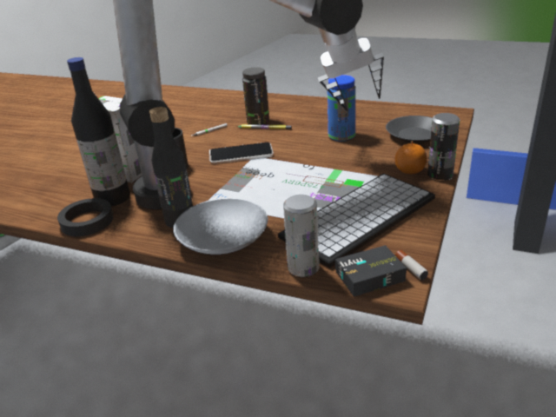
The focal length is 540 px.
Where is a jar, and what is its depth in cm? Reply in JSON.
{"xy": [338, 113], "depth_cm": 127.9}
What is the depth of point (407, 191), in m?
1.072
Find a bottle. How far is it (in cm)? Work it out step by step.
Pixel: (96, 139)
Endpoints: (75, 58), (112, 205)
Size in pixels = √((112 - 75)² + (205 - 58)²) = 152 px
Actual size ≈ 30.4 cm
Depth = focal length · actual size / size in pixels = 540 · 30.4 / 152 = 108.0 cm
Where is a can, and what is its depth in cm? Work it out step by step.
Pixel: (443, 146)
Endpoints: (440, 181), (446, 112)
Size in pixels = √((446 - 440)² + (181 - 112)²) = 69 px
Actual size ≈ 14.1 cm
Depth = focal length · actual size / size in pixels = 540 · 14.1 / 69 = 110.3 cm
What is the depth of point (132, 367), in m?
1.944
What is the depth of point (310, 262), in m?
0.880
